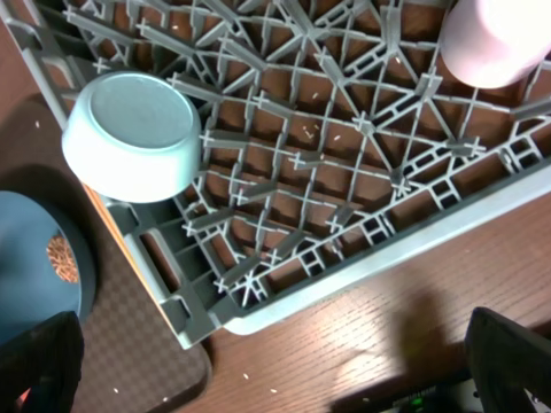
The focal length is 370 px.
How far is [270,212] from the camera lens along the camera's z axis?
37.4cm

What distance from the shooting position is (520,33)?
0.209m

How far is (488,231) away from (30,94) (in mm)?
529

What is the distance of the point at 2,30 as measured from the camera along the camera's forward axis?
453 millimetres

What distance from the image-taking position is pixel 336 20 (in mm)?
321

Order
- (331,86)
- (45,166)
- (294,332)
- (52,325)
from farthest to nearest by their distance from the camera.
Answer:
(45,166)
(294,332)
(331,86)
(52,325)

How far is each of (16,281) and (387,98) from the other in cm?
50.4

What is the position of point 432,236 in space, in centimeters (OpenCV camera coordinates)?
(13.2, 2.5, 31.2)

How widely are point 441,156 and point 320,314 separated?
0.629ft

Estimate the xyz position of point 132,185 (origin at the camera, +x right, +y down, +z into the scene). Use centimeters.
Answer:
(-11.3, -1.7, 29.6)

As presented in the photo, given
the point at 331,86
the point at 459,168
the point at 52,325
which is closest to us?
the point at 52,325

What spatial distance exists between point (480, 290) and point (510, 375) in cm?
29.9

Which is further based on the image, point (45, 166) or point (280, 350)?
point (45, 166)

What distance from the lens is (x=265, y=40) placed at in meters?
0.344

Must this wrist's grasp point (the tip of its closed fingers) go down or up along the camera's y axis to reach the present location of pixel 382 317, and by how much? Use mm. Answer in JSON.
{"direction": "down", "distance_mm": 74}

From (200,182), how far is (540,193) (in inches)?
11.80

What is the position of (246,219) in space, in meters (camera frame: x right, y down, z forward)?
(-0.029, 0.013, 0.371)

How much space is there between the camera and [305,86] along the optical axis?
13.60 inches

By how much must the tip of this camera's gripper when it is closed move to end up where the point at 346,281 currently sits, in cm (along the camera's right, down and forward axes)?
(6.4, 3.4, 24.4)

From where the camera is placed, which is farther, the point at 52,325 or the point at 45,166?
the point at 45,166

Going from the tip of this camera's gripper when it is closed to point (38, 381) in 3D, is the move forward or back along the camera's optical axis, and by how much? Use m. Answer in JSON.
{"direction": "back", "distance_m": 0.022}

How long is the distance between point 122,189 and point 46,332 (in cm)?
23.1

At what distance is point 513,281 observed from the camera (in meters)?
0.324

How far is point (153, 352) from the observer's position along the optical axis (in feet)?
1.454

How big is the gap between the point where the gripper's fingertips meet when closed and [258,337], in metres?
0.329

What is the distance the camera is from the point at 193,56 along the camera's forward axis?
1.195ft

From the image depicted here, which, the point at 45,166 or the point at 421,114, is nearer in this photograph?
the point at 421,114
